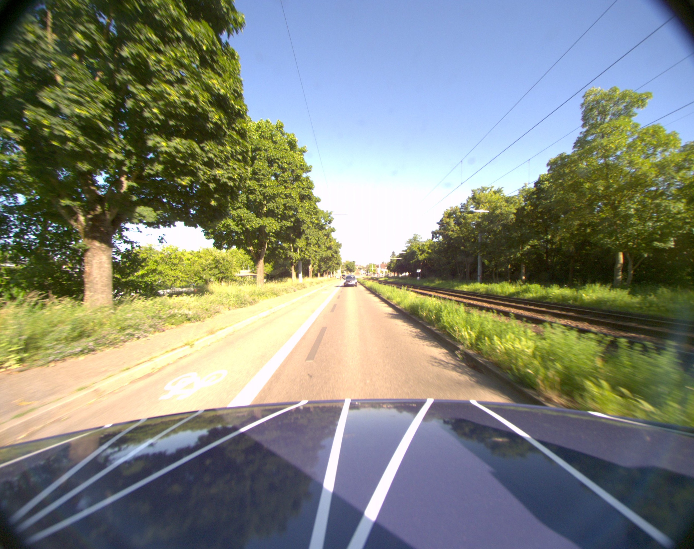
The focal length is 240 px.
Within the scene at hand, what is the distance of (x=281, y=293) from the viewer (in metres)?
18.4

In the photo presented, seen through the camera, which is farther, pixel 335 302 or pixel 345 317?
pixel 335 302

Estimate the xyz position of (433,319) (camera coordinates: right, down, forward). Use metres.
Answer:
(2.35, 1.18, 6.73)

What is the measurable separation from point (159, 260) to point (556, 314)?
6017 centimetres

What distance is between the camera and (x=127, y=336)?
584 centimetres

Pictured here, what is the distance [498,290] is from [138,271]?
21.7m

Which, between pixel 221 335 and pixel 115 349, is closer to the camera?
pixel 115 349

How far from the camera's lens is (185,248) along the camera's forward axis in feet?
159

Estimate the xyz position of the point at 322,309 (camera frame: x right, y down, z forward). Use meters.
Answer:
(-1.28, 1.60, 12.02)

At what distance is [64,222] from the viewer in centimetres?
748

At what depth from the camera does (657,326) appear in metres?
7.06

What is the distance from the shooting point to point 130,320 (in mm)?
6367

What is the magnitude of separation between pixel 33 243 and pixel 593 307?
24.6 metres

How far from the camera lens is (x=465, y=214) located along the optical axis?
35821mm

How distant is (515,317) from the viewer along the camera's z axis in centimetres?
856

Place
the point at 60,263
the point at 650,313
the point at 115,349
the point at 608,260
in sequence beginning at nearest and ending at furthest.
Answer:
the point at 115,349 < the point at 650,313 < the point at 60,263 < the point at 608,260

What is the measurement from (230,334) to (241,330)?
697 millimetres

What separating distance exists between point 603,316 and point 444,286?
16717mm

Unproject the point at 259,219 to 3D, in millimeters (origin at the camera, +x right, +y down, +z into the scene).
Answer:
(-6137, -3934, 16743)

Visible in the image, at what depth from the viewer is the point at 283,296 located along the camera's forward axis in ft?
60.0

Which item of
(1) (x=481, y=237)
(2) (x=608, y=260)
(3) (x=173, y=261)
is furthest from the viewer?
(3) (x=173, y=261)

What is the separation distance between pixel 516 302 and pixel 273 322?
12448 mm

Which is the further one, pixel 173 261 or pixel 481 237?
pixel 173 261
